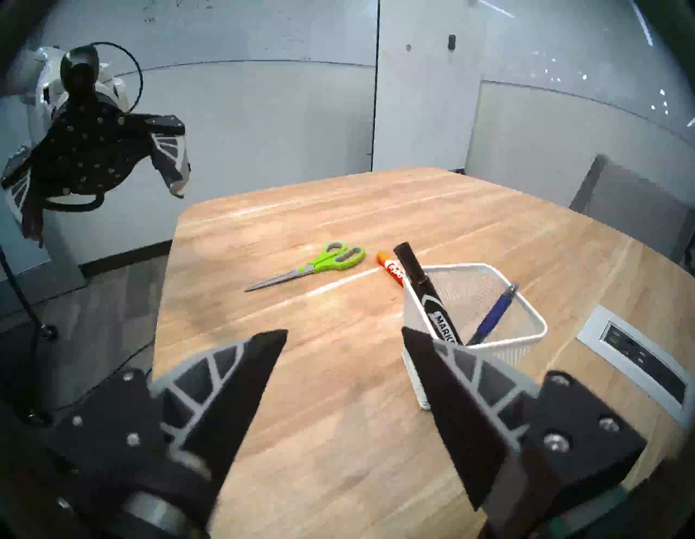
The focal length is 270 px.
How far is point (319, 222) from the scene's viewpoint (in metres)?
0.585

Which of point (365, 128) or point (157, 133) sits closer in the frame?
point (157, 133)

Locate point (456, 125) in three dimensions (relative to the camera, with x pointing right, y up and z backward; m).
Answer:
(1.074, 1.293, -2.362)

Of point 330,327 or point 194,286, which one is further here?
point 194,286

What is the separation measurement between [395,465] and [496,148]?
2.926m

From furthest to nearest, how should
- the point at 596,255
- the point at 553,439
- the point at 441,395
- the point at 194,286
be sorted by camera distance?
the point at 596,255
the point at 194,286
the point at 441,395
the point at 553,439

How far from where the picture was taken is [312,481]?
0.611ft

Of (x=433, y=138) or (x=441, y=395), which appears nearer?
(x=441, y=395)

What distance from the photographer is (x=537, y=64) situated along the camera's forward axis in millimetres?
1807

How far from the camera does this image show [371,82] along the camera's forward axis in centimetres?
201.2

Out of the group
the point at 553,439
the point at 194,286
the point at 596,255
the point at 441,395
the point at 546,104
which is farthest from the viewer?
the point at 546,104

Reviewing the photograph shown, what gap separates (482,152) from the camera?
2.540 m

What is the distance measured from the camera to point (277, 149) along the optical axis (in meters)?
1.906

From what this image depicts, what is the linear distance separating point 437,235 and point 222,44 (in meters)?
1.784

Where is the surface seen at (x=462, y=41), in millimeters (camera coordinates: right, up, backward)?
(1010, 1872, -1919)

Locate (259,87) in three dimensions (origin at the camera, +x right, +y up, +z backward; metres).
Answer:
(-0.561, 1.160, -1.635)

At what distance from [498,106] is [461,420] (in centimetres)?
300.8

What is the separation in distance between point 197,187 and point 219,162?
0.766ft

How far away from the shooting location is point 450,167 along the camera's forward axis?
2.613 metres

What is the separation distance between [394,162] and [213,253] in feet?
6.772

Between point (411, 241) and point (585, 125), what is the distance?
2373mm

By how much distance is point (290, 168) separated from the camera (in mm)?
2027

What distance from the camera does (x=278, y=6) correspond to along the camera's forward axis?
4.598 feet
